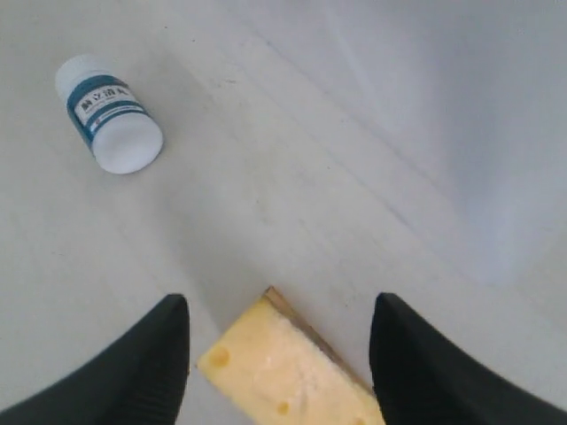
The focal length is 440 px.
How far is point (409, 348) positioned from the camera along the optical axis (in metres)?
0.086

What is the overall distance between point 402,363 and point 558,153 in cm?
13.2

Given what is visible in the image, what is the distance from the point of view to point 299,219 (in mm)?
199

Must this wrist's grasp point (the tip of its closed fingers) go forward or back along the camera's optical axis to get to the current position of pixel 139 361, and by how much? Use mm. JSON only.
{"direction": "back", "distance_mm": 40}

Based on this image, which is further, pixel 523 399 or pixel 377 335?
pixel 377 335

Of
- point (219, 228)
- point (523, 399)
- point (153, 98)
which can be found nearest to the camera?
point (523, 399)

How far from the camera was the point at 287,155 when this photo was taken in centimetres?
21.3

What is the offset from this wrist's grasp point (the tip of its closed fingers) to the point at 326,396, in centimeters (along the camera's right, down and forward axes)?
(1.5, 3.4, 2.3)

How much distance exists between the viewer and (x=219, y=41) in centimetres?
25.3

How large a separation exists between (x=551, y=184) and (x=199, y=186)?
0.155 meters

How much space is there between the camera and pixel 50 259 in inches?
9.18

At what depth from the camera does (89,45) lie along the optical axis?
288 mm

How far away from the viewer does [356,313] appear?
0.579ft

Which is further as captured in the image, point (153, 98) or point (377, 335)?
point (153, 98)

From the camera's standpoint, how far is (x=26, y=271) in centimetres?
23.5

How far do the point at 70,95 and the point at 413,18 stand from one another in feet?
0.574

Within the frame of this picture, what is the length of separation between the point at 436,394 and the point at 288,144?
15.5 cm

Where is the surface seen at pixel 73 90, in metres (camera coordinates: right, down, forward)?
(-0.103, -0.051, 0.218)

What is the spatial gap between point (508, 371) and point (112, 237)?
18.6cm

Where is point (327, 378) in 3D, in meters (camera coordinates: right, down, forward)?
(0.015, 0.060, 0.143)

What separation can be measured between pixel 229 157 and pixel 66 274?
0.340 feet

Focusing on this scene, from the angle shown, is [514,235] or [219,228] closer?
[514,235]

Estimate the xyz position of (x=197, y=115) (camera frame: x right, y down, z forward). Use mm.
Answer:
(-46, -43, 238)

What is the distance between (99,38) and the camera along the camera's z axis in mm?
287

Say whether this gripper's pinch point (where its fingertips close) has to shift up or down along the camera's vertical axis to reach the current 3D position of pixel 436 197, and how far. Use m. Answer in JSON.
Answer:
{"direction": "up", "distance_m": 0.031}

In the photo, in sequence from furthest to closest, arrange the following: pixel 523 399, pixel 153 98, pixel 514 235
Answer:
pixel 153 98 > pixel 514 235 > pixel 523 399

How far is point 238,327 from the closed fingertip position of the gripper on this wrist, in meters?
0.024
